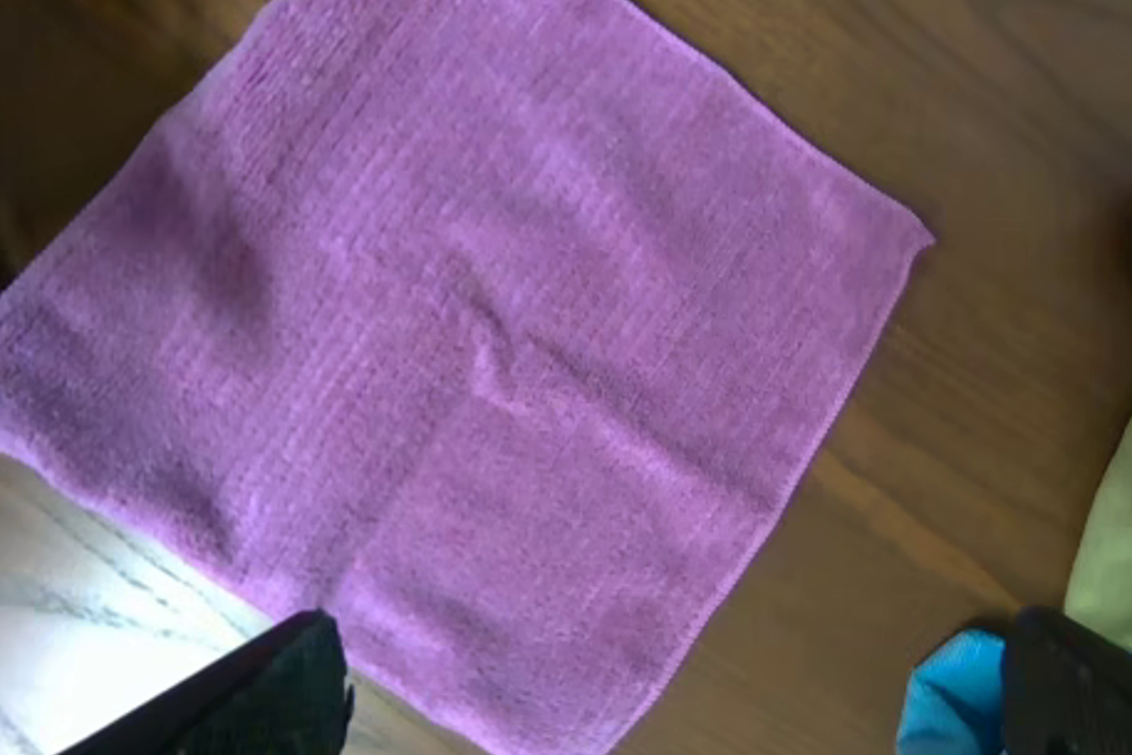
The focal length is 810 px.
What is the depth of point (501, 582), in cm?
33.8
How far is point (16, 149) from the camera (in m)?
0.319
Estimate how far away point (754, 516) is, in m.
0.349
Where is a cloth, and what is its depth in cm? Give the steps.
Pixel: (429, 345)
Edge pixels: (162, 119), (767, 533)
Apparent size = √((767 - 162)² + (533 - 119)²) = 733 px
Real size ≈ 30.6 cm
Distance = focal length · real size / apparent size = 810 · 30.6 / 733 = 33.8 cm
